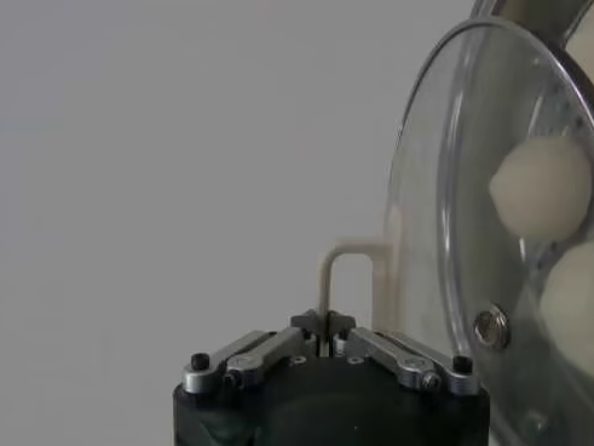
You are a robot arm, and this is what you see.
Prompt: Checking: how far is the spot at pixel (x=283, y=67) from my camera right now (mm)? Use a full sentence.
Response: The spot at pixel (x=283, y=67) sits 508 mm from the camera.

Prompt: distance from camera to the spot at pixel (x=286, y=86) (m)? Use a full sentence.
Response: Relative to the camera, the spot at pixel (x=286, y=86) sits at a depth of 0.510 m.

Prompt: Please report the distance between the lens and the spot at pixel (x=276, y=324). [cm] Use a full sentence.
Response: From where the picture was taken, the spot at pixel (x=276, y=324) is about 53.0 cm away.

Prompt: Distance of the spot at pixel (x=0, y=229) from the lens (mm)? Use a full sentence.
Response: From the viewpoint of this photo, the spot at pixel (x=0, y=229) is 505 mm away.

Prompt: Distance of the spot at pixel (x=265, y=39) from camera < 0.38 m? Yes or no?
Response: no

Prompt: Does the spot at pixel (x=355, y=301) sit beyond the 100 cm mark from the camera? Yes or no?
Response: no

